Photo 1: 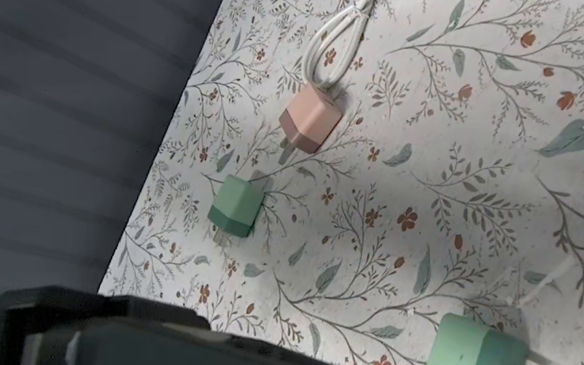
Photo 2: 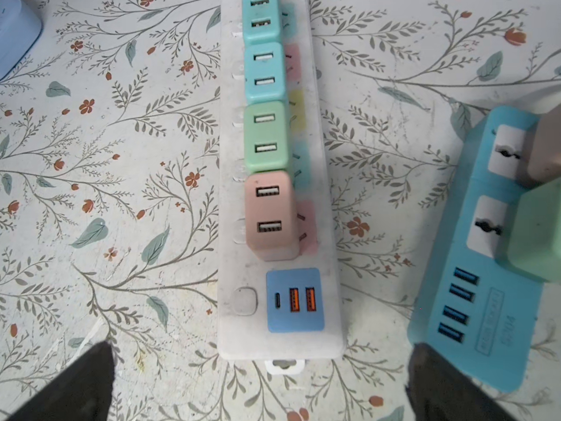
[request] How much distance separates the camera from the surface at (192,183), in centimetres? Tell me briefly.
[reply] Somewhere near 24.7 cm.
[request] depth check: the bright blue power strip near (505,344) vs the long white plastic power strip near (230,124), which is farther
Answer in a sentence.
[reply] The long white plastic power strip is more distant.
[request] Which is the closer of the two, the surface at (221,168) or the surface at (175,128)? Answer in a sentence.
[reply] The surface at (221,168) sits closer.
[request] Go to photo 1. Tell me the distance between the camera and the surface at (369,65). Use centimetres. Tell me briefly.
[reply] Approximately 42.7 cm.
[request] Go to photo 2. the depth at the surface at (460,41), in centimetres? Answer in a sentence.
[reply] The depth is 25.5 cm.
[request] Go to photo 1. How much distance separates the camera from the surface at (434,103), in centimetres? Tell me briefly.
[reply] Somewhere near 35.3 cm.
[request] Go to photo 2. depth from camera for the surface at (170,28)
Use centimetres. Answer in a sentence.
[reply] Its depth is about 29.4 cm.
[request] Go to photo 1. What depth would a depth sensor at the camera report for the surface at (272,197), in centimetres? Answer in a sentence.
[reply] It's 48.0 cm away.
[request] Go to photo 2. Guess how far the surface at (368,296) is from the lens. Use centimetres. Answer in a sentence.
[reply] I'd say 21.3 cm.
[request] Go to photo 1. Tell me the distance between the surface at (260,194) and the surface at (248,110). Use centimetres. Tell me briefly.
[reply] Close to 11.9 cm.
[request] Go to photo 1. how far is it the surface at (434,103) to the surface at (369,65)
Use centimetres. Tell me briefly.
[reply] Just about 9.1 cm.
